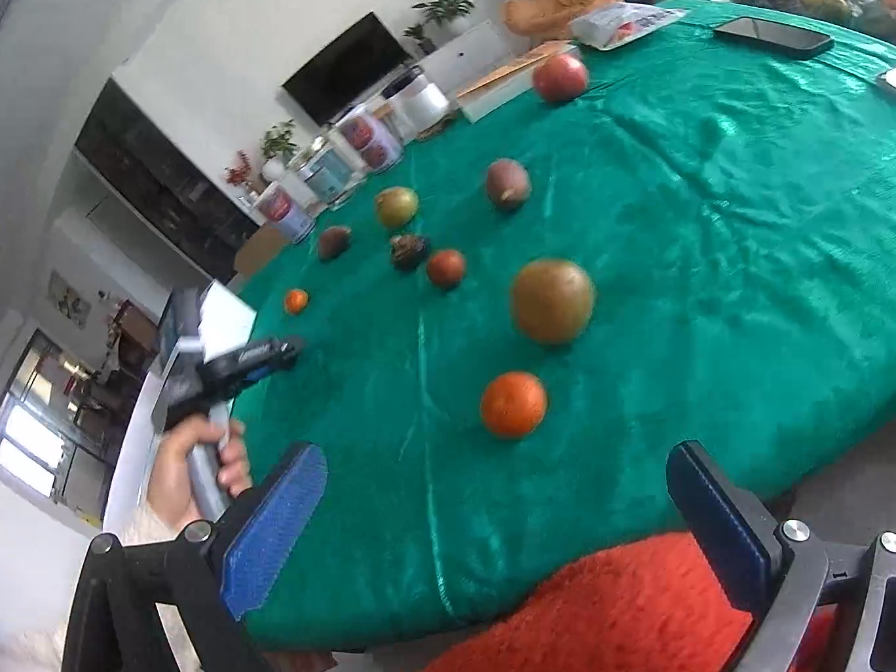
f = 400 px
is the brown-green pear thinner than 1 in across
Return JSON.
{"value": false}
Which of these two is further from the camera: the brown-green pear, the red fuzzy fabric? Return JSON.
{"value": "brown-green pear"}
